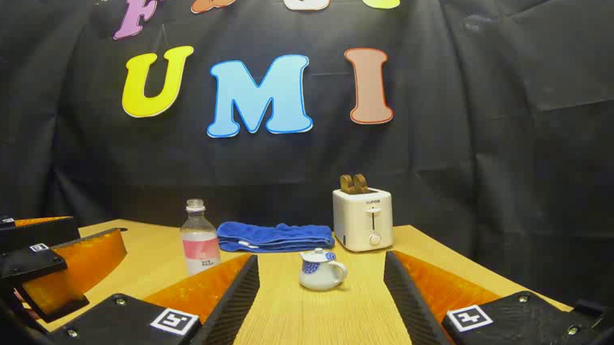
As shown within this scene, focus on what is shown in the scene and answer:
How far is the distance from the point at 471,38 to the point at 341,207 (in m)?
0.811

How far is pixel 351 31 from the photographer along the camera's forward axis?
0.838m

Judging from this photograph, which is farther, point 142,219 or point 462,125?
point 142,219

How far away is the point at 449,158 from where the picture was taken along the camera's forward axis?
750mm

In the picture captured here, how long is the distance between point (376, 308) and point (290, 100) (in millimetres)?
701

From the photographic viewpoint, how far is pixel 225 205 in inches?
31.82

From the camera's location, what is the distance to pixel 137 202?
793 mm

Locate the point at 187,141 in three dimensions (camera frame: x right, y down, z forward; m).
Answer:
(-0.402, -0.107, 0.788)

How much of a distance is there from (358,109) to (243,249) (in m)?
0.610

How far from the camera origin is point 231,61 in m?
0.794

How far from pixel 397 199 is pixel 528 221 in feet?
1.471

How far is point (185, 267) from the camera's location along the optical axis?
0.493m

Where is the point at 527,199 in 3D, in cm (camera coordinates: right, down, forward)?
(57.5, 10.0, 49.1)

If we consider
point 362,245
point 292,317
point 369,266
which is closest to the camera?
point 292,317

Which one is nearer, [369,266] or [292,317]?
[292,317]

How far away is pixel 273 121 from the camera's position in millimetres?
793

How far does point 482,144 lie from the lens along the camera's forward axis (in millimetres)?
646
